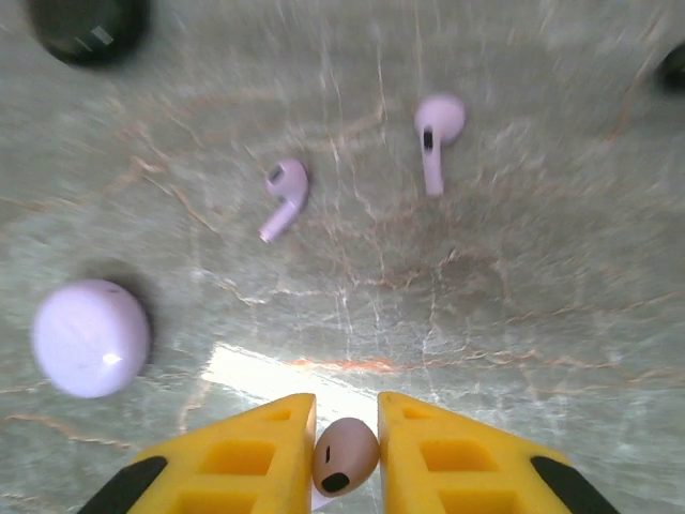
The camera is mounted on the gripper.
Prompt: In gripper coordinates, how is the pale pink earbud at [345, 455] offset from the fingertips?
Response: left: 1 millimetre / down: 1 millimetre / back: 11 millimetres

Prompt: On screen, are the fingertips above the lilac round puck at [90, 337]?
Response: nope

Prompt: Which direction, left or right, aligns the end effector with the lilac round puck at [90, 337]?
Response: left

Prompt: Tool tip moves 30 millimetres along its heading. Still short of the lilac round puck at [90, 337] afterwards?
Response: yep

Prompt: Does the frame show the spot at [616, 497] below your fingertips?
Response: yep

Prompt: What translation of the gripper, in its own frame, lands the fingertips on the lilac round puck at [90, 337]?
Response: left: 103 millimetres, down: 30 millimetres, forward: 66 millimetres

